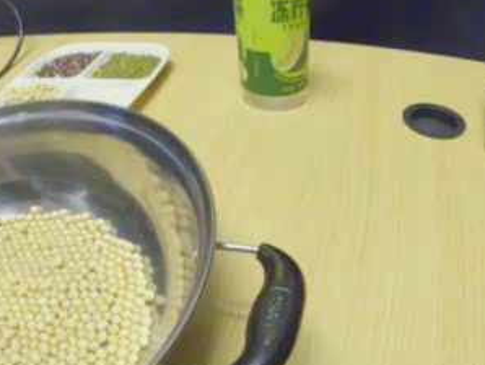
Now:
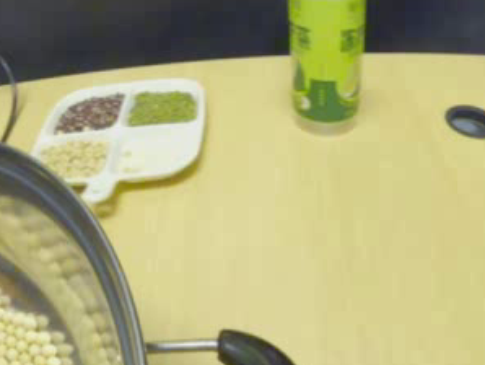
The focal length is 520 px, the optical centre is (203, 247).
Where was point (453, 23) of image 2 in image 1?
[471, 28]
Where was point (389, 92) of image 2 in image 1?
[355, 80]
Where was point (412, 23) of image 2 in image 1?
[421, 23]
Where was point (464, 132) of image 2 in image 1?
[420, 130]
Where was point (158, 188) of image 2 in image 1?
hidden
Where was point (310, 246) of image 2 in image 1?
hidden
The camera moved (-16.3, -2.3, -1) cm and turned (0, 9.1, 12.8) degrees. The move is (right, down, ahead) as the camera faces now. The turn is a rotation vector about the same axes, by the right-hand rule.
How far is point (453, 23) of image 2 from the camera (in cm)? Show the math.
In image 1: (471, 28)
Lens distortion: too large to triangulate
Depth ≈ 60.4 cm
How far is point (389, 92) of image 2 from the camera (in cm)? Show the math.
In image 1: (355, 80)
Lens distortion: too large to triangulate
Depth ≈ 49.7 cm
